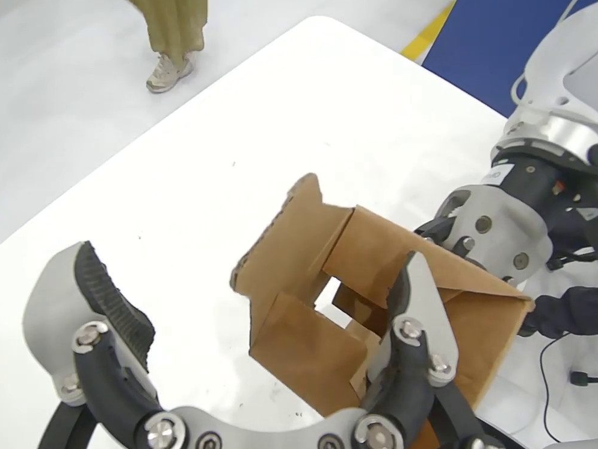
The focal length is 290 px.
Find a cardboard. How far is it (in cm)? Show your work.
Pixel: (305, 359)
Endpoints: (315, 408), (413, 233)
Span in the image = sqrt((413 - 315)^2 + (408 - 233)^2) = 201 px
Real span ≈ 10.0 cm
Depth = focal length * real span / span in the image = 290 * 10.0 / 201 = 14.4 cm
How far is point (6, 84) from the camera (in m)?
1.379
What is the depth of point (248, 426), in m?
0.315
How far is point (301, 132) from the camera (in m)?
0.479
